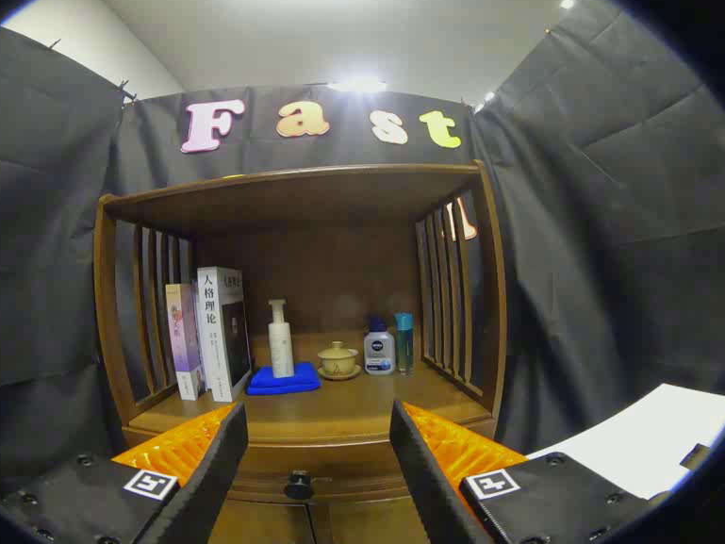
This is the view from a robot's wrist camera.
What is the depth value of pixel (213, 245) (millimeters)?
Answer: 671
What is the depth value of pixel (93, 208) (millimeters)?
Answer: 761
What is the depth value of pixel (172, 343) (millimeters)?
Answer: 437
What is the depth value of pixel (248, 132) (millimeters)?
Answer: 1176
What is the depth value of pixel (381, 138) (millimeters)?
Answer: 1308
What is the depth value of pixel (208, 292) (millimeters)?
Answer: 457
